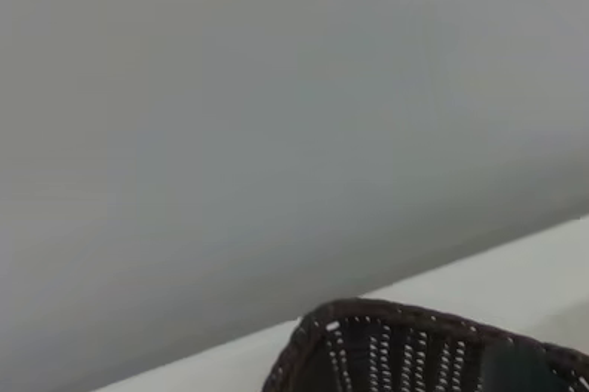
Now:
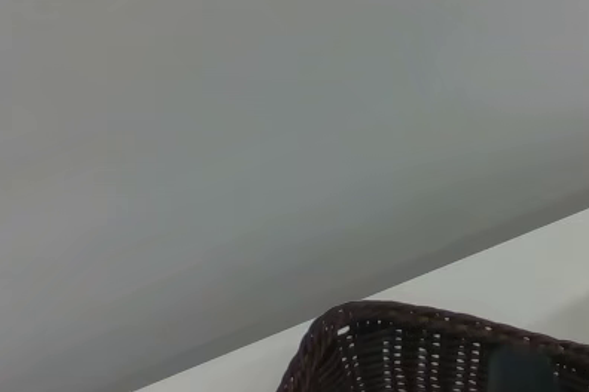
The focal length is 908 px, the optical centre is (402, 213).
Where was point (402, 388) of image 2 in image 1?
[387, 384]
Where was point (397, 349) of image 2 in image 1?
[384, 346]
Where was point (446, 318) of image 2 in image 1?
[433, 317]
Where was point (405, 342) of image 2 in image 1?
[392, 339]
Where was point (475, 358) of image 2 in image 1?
[459, 357]
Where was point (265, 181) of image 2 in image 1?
[263, 177]
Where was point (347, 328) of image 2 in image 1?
[336, 324]
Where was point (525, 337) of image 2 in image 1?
[509, 338]
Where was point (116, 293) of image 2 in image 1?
[113, 280]
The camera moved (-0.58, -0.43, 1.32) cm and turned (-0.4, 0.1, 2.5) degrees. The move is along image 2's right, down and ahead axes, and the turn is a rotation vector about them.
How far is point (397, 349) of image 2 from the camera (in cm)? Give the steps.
Same point in image 1: (384, 346)
Lens distortion: small
With the camera's turn undone = (384, 346) rotated by (0.4, -0.1, -2.5) degrees = (388, 340)
Parallax in x = 388 − 397 = -9 px, too small to triangulate
Estimated depth ≈ 57.4 cm
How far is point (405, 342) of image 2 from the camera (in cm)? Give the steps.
Same point in image 1: (392, 339)
Lens distortion: small
With the camera's turn undone = (392, 339) rotated by (0.4, -0.1, -2.5) degrees = (396, 333)
Parallax in x = 396 − 405 = -9 px, too small to triangulate
Estimated depth ≈ 56.9 cm
